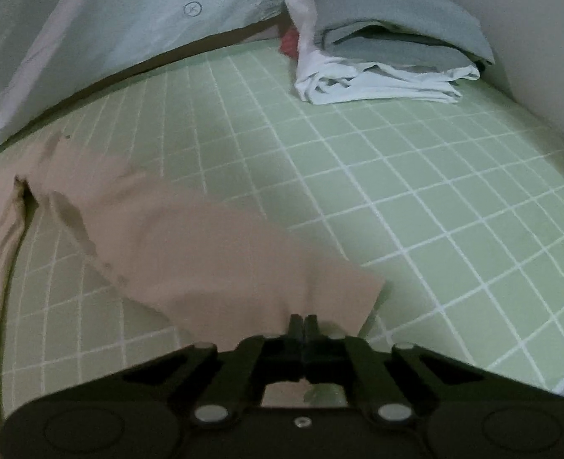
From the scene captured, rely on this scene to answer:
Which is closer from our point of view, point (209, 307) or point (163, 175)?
point (209, 307)

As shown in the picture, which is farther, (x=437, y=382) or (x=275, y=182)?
(x=275, y=182)

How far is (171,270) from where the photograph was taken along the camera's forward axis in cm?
19.4

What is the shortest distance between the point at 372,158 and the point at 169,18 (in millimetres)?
416

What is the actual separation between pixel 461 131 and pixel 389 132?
0.09 metres

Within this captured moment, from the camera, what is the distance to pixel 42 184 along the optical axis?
11.46 inches

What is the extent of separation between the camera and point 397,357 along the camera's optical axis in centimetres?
7.7

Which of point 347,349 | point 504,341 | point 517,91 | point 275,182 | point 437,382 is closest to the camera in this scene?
point 437,382

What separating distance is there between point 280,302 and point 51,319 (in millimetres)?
174

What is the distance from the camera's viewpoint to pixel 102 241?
0.22 metres

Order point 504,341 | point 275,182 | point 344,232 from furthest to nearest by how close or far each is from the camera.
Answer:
point 275,182, point 344,232, point 504,341

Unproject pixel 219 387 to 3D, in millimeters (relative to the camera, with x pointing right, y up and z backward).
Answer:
(-15, -35, -63)

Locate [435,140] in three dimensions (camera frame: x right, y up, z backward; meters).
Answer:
(0.148, 0.088, -0.269)

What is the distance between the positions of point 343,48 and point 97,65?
0.42 m

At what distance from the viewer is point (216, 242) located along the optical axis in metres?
0.20

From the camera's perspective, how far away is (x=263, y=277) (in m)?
0.17

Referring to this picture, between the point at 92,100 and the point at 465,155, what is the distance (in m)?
0.58

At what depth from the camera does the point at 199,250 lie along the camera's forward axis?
7.89 inches

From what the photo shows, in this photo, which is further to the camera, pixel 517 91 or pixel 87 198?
pixel 517 91

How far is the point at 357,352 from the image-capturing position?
82mm

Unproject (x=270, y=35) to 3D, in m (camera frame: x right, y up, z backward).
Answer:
(-0.029, 0.386, -0.537)

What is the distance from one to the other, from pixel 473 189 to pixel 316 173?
0.13 meters

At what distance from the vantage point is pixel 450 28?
252 millimetres
